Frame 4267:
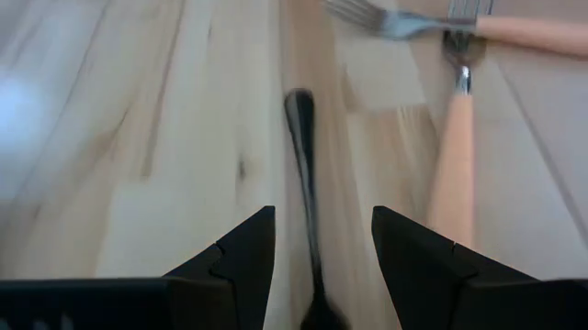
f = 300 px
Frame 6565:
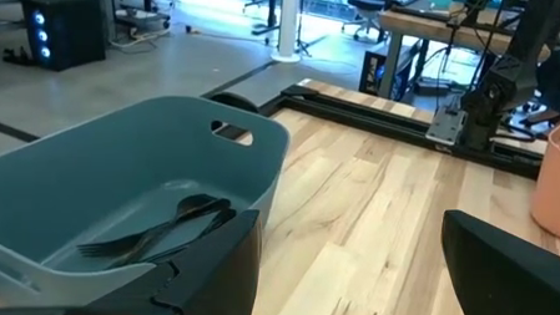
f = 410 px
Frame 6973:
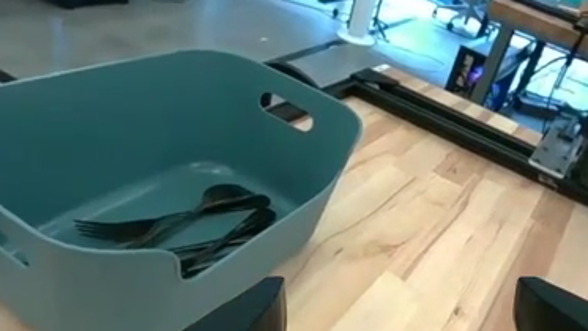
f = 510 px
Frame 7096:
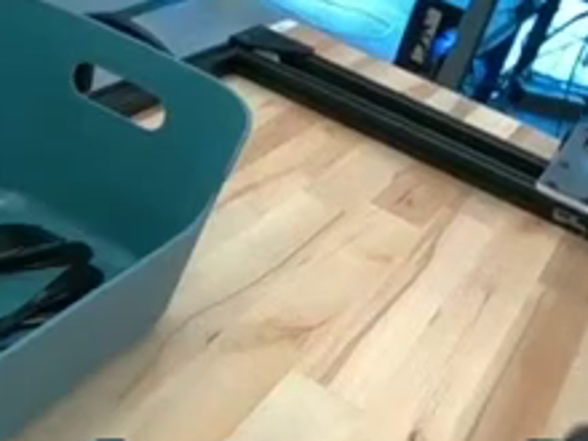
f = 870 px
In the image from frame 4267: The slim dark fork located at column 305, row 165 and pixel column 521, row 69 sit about 125mm from each other.
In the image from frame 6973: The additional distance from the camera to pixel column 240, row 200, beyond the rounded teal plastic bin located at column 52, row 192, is 79mm.
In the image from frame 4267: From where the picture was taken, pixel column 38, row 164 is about 176mm away.
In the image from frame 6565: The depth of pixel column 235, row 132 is 545mm.
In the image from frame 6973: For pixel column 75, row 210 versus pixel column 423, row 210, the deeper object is pixel column 423, row 210.
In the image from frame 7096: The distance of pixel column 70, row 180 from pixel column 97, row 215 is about 25mm.
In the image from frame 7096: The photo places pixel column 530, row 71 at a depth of 2978mm.
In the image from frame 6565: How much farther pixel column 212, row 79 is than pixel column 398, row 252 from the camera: 2660mm.
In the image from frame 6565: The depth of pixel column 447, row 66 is 3155mm.
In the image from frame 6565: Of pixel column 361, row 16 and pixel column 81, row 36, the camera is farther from pixel column 361, row 16.
